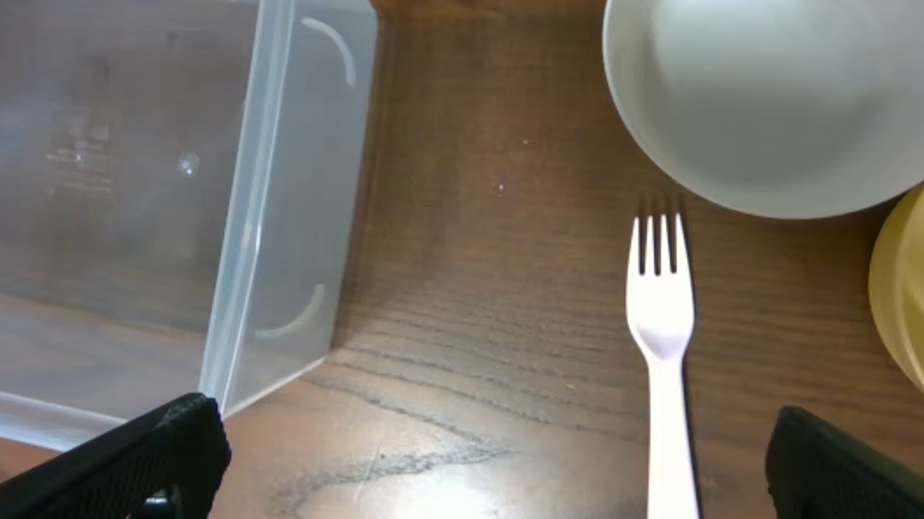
Which side of the white fork located at (658, 288) is its near side to the gripper, left or right, as the camera sees it?
=> Left.
Turning the photo upside down by flipping it top to bottom, on which side would the white bowl located at (805, 41) appear, left or right?
=> Right.
